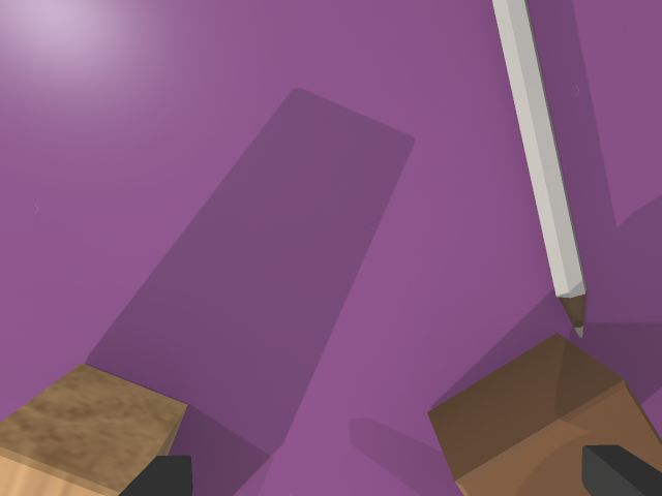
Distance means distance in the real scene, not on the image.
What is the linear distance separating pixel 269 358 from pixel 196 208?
0.182 ft

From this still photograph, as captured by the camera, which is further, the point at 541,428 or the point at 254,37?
the point at 254,37

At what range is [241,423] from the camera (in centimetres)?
17.5

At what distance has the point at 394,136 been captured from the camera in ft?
0.531

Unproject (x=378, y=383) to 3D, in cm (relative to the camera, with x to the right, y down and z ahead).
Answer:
(1.6, 4.6, 17.3)

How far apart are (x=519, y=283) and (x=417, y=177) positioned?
0.161 ft

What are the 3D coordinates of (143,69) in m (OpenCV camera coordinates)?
(-0.059, -0.056, 0.159)

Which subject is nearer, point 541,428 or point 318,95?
point 541,428

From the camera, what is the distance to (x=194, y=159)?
0.163 metres

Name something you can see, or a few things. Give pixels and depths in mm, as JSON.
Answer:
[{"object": "pencil", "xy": [542, 156], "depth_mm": 153}, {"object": "block", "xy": [540, 424], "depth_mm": 134}]

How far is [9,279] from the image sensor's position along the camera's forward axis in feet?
0.553

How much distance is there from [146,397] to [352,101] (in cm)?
11.7

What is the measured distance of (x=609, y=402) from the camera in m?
0.129

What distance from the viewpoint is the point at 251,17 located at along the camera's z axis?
0.515 feet

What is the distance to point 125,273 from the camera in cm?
16.8

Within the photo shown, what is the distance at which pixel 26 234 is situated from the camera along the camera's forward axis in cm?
16.7

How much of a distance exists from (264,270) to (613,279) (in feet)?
0.378

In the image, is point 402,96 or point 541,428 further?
point 402,96
